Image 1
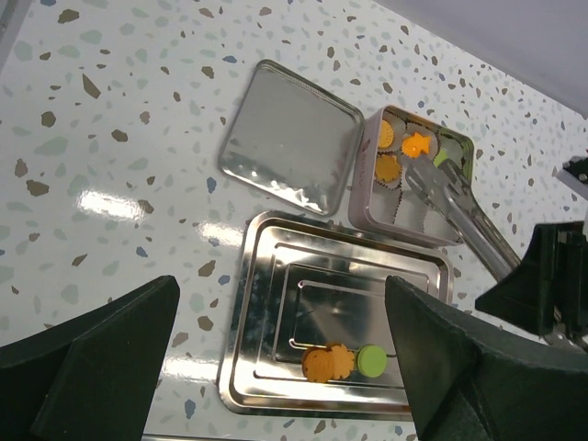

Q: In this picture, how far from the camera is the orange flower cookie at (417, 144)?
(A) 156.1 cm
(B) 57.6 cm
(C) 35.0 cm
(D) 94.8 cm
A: (B) 57.6 cm
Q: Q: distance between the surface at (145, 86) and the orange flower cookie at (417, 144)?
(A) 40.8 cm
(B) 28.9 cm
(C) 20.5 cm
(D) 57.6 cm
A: (A) 40.8 cm
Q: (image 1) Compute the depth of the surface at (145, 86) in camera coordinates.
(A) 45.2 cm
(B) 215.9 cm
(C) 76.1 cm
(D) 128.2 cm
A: (A) 45.2 cm
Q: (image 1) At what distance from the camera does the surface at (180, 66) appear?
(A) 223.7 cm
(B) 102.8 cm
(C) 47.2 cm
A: (C) 47.2 cm
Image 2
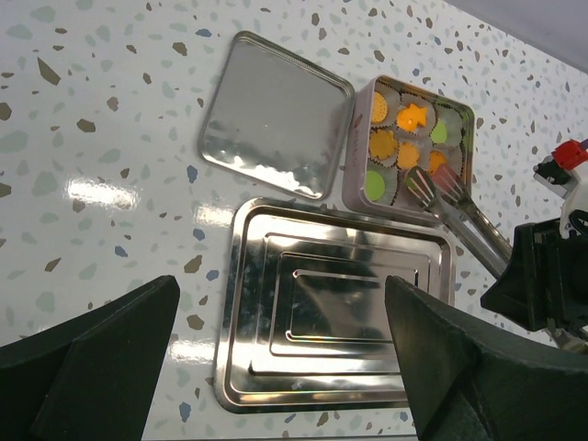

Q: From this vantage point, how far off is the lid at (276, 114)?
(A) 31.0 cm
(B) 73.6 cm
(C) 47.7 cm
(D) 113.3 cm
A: (C) 47.7 cm
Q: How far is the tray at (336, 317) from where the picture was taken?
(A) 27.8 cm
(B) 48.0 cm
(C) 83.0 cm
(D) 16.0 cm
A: (B) 48.0 cm
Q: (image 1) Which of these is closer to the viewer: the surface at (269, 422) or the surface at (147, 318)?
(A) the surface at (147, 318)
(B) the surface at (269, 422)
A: (A) the surface at (147, 318)
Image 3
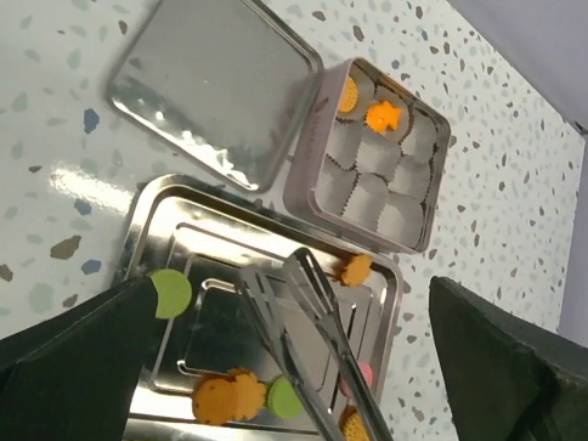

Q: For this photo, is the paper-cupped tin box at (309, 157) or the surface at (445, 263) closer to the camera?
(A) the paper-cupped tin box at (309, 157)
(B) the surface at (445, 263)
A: (A) the paper-cupped tin box at (309, 157)
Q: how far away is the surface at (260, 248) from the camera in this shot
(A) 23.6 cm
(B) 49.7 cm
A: (B) 49.7 cm
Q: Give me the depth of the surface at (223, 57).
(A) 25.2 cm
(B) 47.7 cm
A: (B) 47.7 cm
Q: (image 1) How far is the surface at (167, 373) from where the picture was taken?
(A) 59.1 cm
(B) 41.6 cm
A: (B) 41.6 cm
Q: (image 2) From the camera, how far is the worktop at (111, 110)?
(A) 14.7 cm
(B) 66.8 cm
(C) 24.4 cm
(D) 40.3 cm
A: (D) 40.3 cm
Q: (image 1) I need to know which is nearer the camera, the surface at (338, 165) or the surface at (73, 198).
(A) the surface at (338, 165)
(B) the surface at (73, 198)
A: (B) the surface at (73, 198)
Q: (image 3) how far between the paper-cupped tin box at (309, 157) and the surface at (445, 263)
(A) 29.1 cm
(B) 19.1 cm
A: (A) 29.1 cm
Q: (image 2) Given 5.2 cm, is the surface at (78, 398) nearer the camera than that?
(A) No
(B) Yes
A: (A) No
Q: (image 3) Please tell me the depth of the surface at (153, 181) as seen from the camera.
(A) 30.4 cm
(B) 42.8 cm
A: (B) 42.8 cm
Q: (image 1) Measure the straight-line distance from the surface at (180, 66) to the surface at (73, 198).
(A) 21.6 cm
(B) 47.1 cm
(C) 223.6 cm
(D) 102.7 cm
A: (A) 21.6 cm
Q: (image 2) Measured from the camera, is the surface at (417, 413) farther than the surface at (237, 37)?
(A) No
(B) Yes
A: (A) No
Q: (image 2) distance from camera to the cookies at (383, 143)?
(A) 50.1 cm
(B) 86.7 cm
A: (A) 50.1 cm
